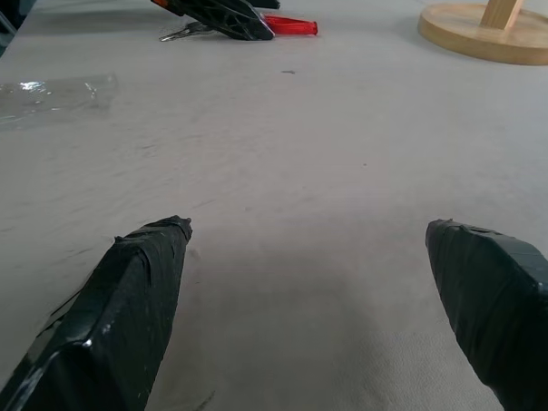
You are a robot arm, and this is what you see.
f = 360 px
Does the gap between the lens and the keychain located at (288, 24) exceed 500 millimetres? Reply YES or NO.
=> NO
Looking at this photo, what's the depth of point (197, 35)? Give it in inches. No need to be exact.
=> 11 inches
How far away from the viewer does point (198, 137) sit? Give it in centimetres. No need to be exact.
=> 18 centimetres
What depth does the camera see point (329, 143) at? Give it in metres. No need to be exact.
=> 0.18 metres
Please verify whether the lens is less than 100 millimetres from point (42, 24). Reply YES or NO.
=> NO
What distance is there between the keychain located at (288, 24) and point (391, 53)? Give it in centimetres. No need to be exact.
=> 8 centimetres
